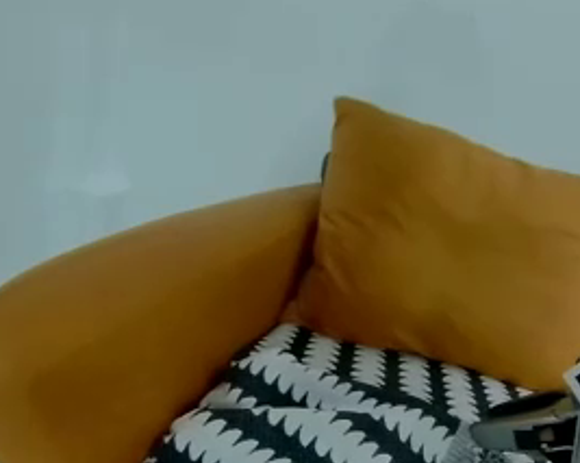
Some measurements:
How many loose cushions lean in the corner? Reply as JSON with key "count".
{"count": 1}
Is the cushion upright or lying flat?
Upright, leaning back
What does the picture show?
A mustard-orange sofa or armchair corner with a matching cushion and a black-and-white patterned fabric on the seat, against a pale wall, with part of a gripper at the lower right.
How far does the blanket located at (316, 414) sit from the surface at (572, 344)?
Best guess: 0.418 meters.
